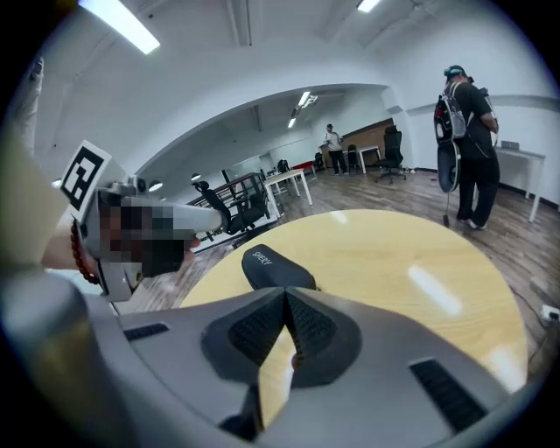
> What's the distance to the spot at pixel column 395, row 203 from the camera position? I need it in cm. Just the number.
159.4
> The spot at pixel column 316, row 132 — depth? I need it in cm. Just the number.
565.0
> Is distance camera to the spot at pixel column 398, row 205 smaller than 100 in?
Yes
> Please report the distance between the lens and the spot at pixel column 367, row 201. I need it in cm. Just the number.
195.8
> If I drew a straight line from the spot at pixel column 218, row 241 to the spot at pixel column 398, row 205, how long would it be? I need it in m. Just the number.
3.153
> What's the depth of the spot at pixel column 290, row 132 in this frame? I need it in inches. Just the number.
214.4
